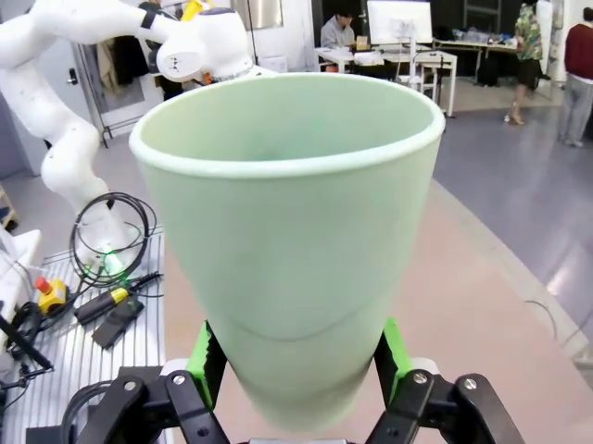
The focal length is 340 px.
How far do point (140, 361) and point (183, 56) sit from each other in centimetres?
61.3

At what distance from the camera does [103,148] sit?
3.43 metres

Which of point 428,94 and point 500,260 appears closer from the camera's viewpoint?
point 500,260

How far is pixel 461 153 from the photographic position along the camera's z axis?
8.640 feet

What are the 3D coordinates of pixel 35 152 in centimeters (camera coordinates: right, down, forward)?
(-320.7, -102.2, 316.0)

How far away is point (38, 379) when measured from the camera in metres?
0.58

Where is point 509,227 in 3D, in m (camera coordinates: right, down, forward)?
(1.379, -0.053, 1.895)

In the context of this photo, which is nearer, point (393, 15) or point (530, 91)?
point (393, 15)

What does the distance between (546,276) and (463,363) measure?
1642mm

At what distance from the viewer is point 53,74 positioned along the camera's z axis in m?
2.72

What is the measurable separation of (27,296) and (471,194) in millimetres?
2536

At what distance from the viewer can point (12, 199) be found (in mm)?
2904

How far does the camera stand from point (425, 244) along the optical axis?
624 millimetres

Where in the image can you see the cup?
(292, 231)

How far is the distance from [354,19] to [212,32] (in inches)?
151.06

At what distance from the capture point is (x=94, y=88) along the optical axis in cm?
304.5

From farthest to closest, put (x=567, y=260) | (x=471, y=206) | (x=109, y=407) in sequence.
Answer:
(x=471, y=206)
(x=567, y=260)
(x=109, y=407)

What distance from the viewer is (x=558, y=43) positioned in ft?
12.81
